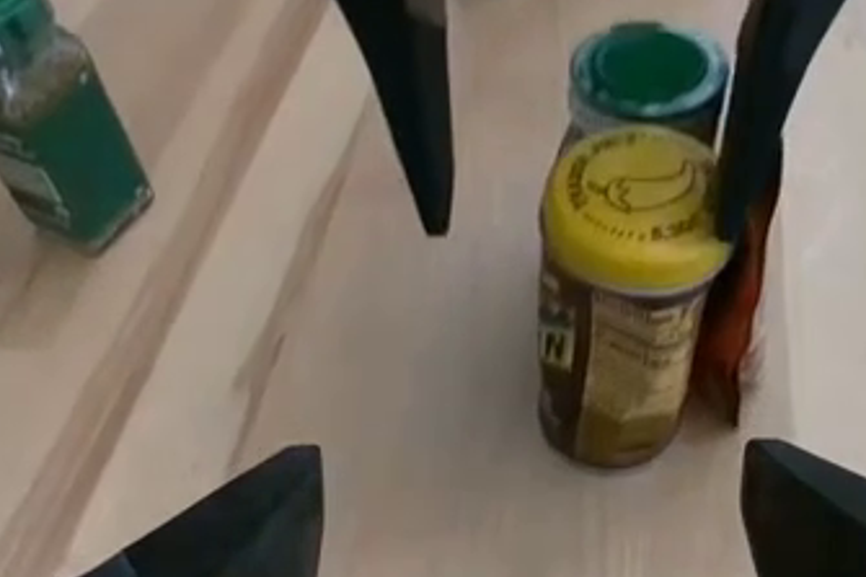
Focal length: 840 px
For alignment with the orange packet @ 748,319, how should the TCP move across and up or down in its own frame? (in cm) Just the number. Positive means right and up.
7.3, -2.2
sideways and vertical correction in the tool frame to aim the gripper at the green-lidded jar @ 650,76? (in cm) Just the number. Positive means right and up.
4.6, 4.2
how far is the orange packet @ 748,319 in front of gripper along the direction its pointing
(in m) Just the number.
0.124
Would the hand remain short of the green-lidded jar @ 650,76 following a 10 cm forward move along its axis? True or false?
True
